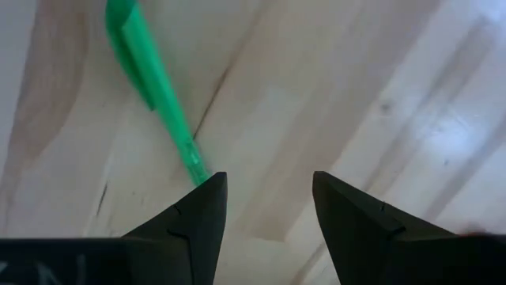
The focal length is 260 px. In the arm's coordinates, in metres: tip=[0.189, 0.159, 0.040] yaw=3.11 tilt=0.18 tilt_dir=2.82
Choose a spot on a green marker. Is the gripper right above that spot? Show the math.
Green marker: at (150, 87)
Spot straight below the gripper: (248, 127)
Offset right in the picture ≈ -0.057 m
Offset up in the picture ≈ 0.032 m
Picture right, in the arm's axes = (cos(yaw), sin(yaw)) = (cos(3.11), sin(3.11)) = (-1.000, 0.032)
Picture up, in the arm's axes = (-sin(yaw), cos(yaw)) = (-0.032, -1.000)
Move = offset right * picture right + offset up * picture up = -0.057 * (-1.000, 0.032) + 0.032 * (-0.032, -1.000) = (0.056, -0.034) m
New position = tip + move = (0.189, 0.159) + (0.056, -0.034) = (0.245, 0.125) m
Length of the move = sqrt(0.056^2 + (-0.034)^2) = 0.066 m
Lined up (within 0.02 m)? 0.066 >= 0.02, so no
